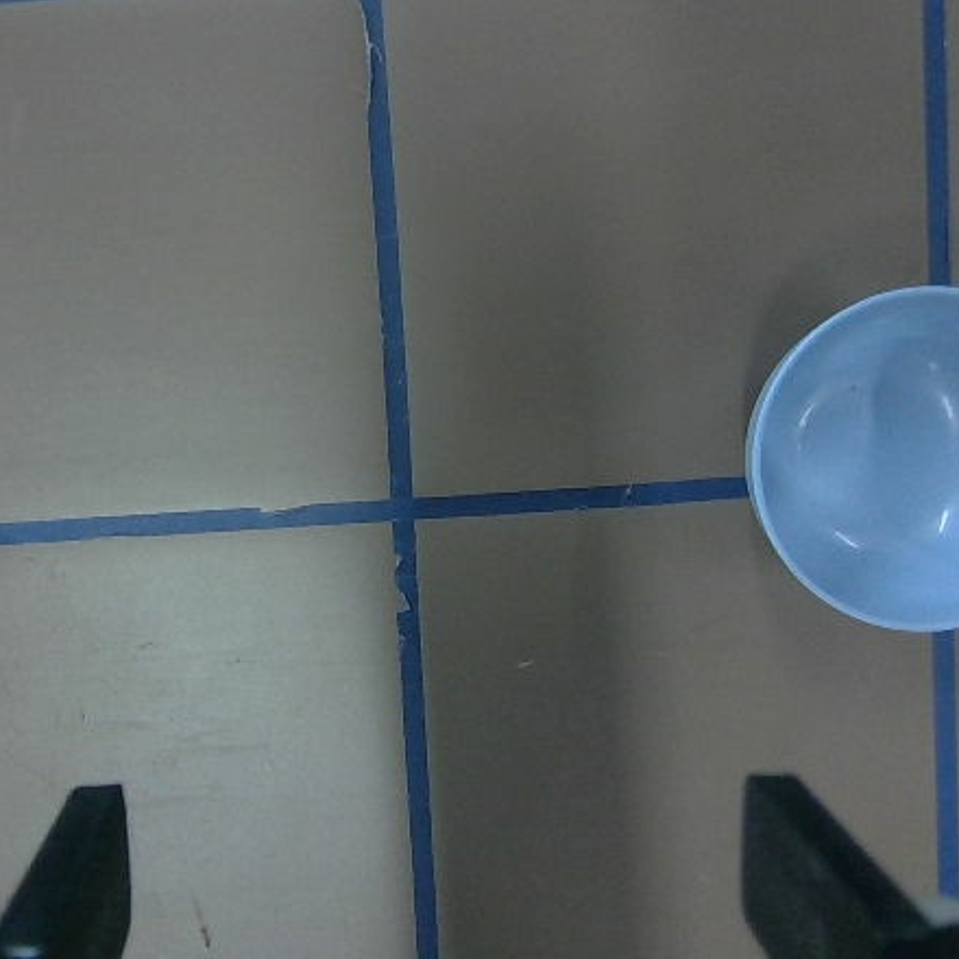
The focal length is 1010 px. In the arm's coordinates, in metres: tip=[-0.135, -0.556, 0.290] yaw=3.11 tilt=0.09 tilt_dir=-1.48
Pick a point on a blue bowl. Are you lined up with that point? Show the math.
Blue bowl: pixel (894, 441)
Going straight down, the gripper lands at: (391, 553)
Gap right in the picture: about 0.223 m
Gap up in the picture: about 0.047 m
Picture right, in the arm's axes = (cos(yaw), sin(yaw)) = (cos(3.11), sin(3.11)) = (-1.000, 0.032)
Picture up, in the arm's axes = (-sin(yaw), cos(yaw)) = (-0.032, -1.000)
Move = gap right * picture right + gap up * picture up = 0.223 * (-1.000, 0.032) + 0.047 * (-0.032, -1.000) = (-0.225, -0.040) m
New position = tip + move = (-0.135, -0.556) + (-0.225, -0.040) = (-0.360, -0.596) m
Distance to move = sqrt((-0.225)^2 + (-0.040)^2) = 0.229 m
Lined up (within 0.02 m)? 0.229 >= 0.02, so no
